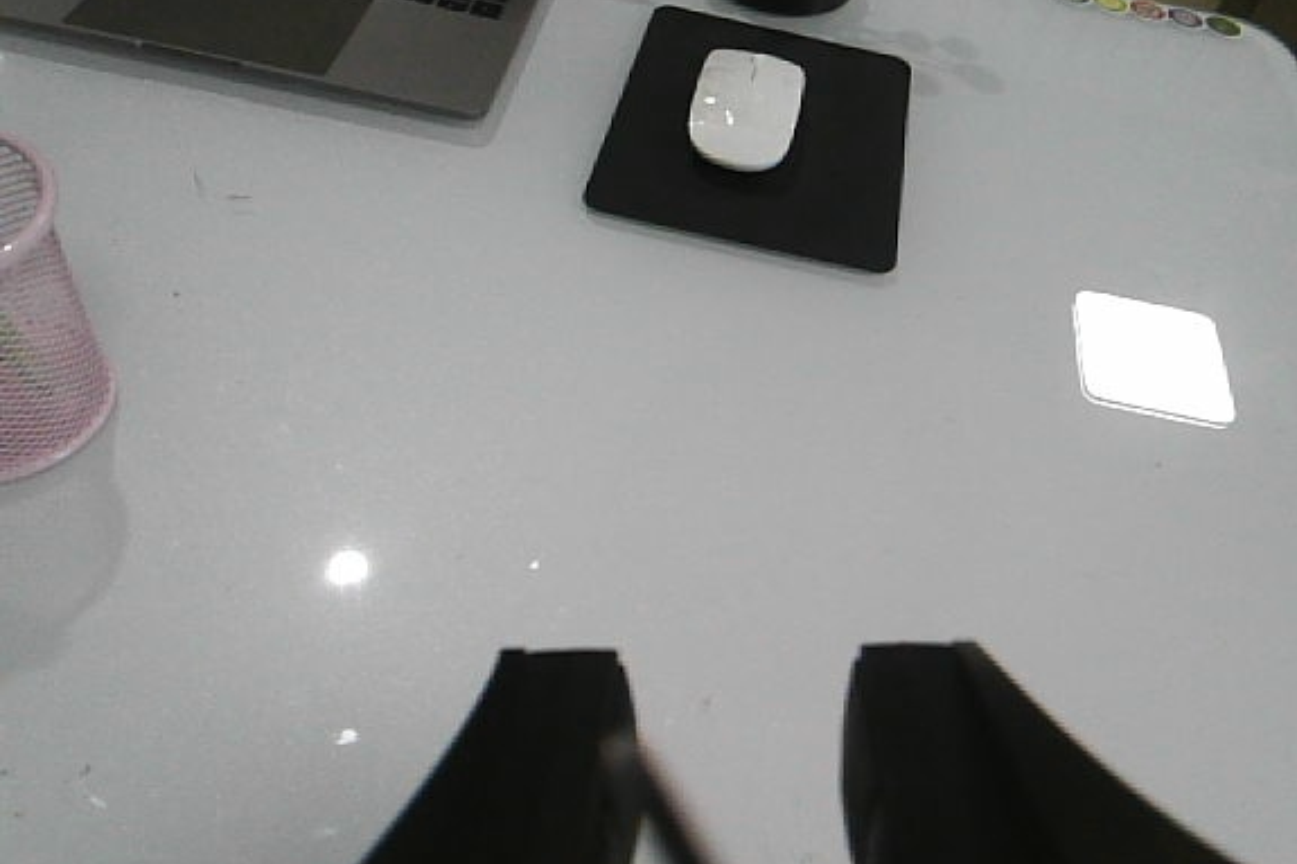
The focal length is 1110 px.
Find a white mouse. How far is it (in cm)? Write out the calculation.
Location: (750, 93)
Edge pixels: (692, 97), (795, 123)
Size in pixels = √((795 − 692)² + (123 − 97)²) = 106 px
Actual size ≈ 5.8 cm
Distance = focal length × actual size / size in pixels = 1110 × 5.8 / 106 = 60.7 cm
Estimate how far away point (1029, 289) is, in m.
0.579
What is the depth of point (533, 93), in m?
0.620
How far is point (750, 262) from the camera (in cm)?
55.8
